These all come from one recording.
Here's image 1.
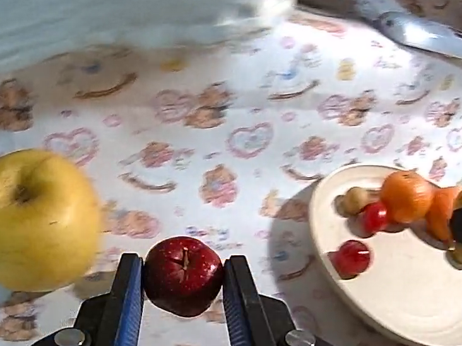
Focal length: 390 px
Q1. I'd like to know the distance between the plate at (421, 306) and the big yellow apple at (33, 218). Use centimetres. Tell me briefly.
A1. Roughly 27.1 centimeters in a straight line.

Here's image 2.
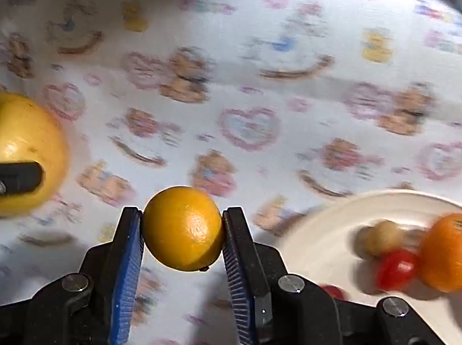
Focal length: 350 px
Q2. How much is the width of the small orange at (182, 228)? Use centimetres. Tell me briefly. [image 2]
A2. 2.6 centimeters, roughly.

